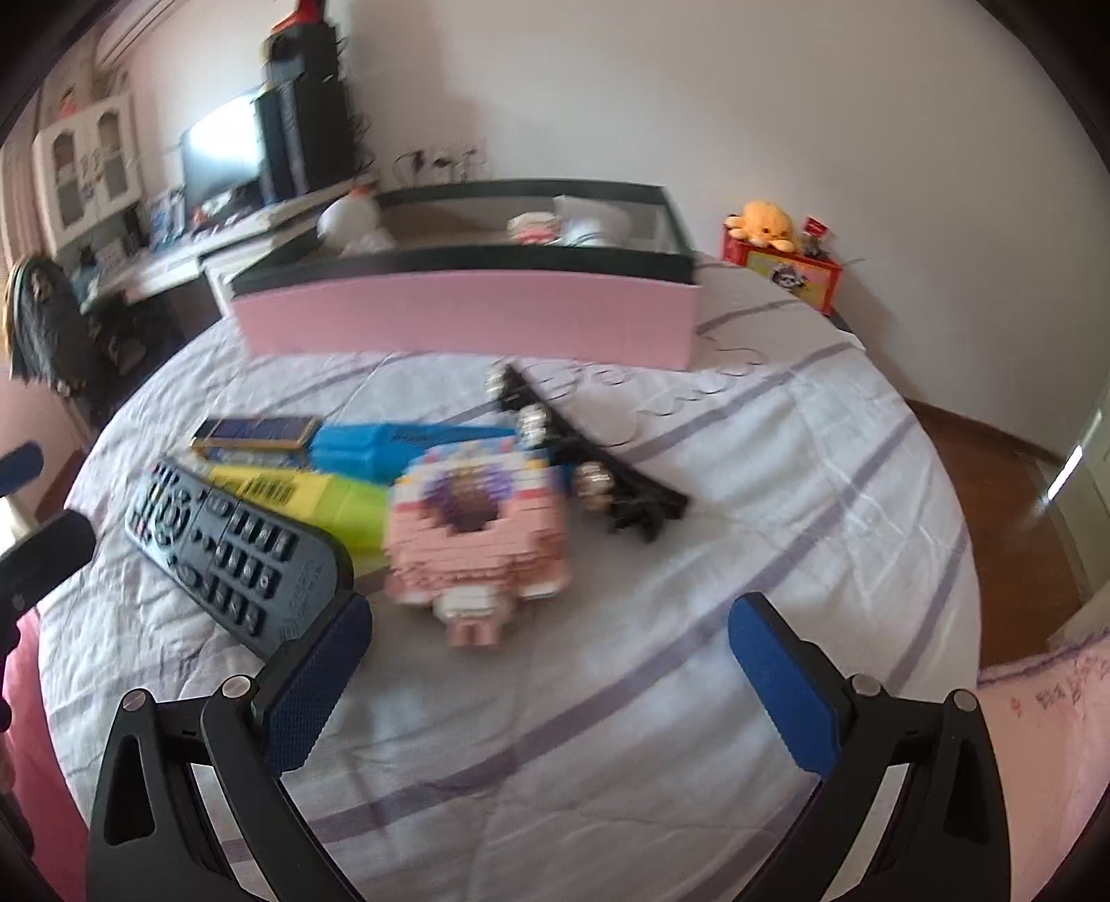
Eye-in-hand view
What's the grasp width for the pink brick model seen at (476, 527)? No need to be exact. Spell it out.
fifty millimetres
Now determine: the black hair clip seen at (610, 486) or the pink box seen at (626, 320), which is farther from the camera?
the pink box
